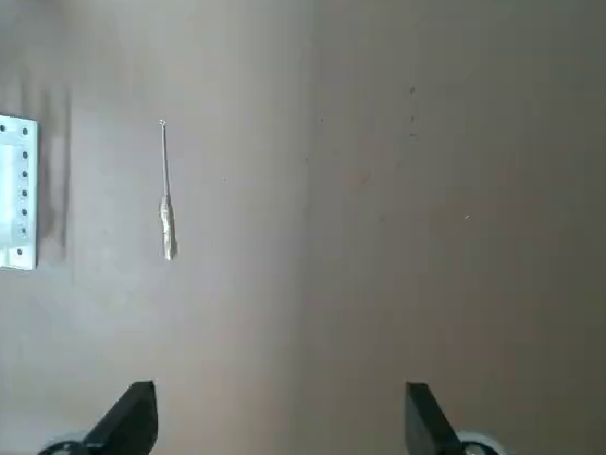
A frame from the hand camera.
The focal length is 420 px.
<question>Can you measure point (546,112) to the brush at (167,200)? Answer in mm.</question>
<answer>Around 518 millimetres</answer>
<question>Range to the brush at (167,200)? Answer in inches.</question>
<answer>Around 23.6 inches</answer>
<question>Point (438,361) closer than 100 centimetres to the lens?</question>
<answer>Yes</answer>
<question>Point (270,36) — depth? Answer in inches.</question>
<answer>Around 21.7 inches</answer>
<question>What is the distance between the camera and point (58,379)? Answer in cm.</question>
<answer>Around 66.3 centimetres</answer>
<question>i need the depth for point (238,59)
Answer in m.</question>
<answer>Around 0.560 metres</answer>
